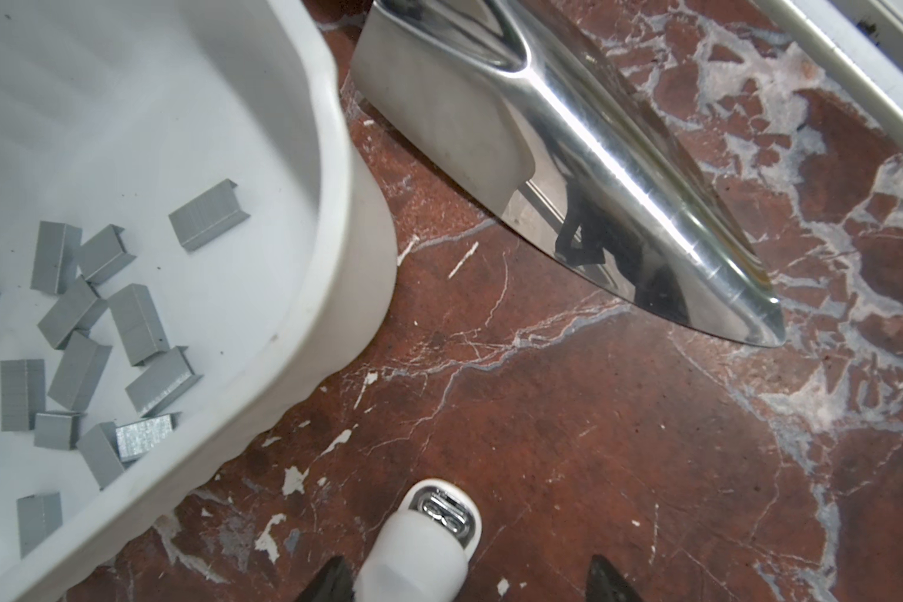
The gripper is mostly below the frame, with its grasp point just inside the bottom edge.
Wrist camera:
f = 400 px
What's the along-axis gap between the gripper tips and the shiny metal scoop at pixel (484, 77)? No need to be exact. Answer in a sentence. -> The forward offset of the shiny metal scoop at pixel (484, 77) from the gripper's fingertips along the tool axis is 0.08 m.
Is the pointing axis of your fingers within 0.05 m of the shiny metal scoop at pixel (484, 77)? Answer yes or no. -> no
